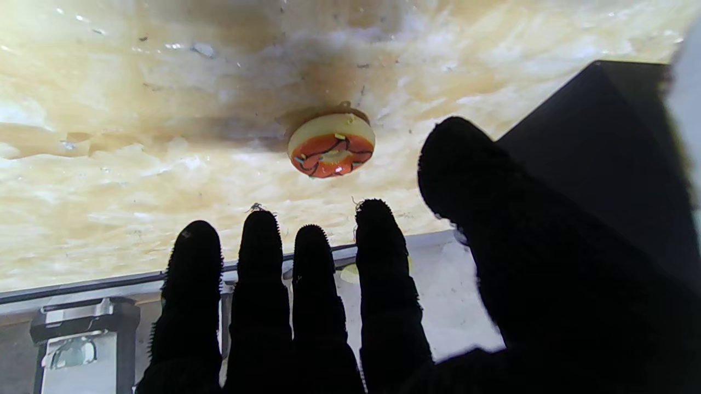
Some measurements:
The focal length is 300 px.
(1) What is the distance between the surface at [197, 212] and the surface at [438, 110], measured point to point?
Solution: Approximately 7.8 inches
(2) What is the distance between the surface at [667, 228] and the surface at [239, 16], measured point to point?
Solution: Approximately 7.8 inches
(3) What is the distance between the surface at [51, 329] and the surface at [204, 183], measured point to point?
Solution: Approximately 13.4 inches
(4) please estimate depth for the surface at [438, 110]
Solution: Approximately 6.9 inches
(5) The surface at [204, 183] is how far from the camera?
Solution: Approximately 8.0 inches
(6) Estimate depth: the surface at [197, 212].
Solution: Approximately 9.7 inches
